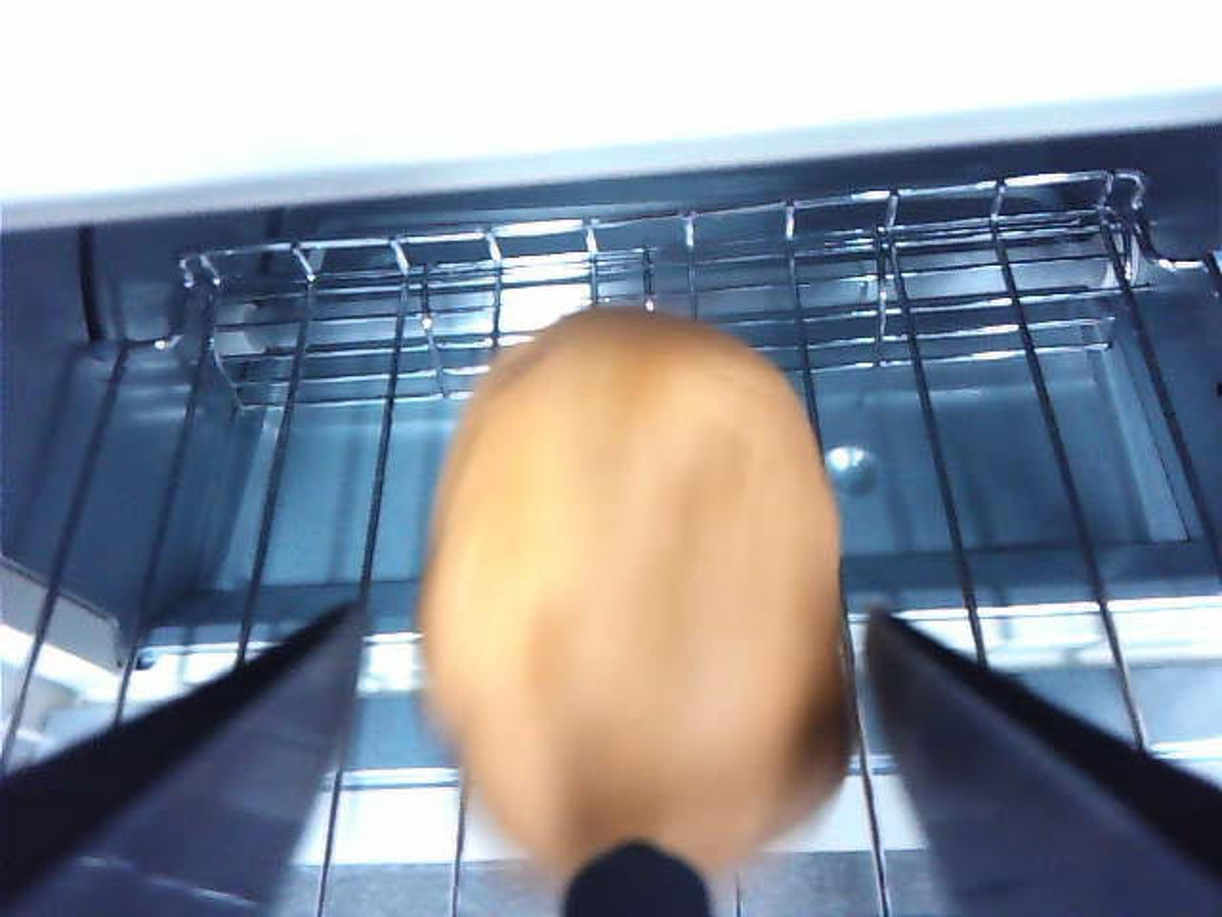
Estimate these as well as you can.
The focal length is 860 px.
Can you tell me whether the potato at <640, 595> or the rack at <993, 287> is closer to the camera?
the potato
